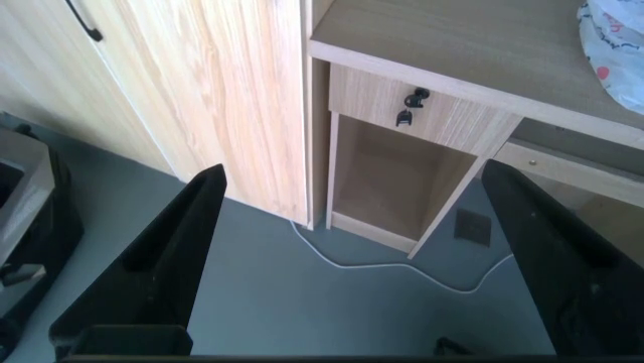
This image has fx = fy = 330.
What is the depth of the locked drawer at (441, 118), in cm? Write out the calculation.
Physical size ≈ 28.2 cm
Edges: (330, 87), (506, 137)
Apparent size = √((506 - 330)² + (137 - 87)²) = 183 px
Depth = focal length × physical size / apparent size = 330 × 28.2 / 183 = 50.9 cm
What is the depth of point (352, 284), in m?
0.981
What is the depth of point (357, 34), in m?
0.472
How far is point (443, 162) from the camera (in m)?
0.911
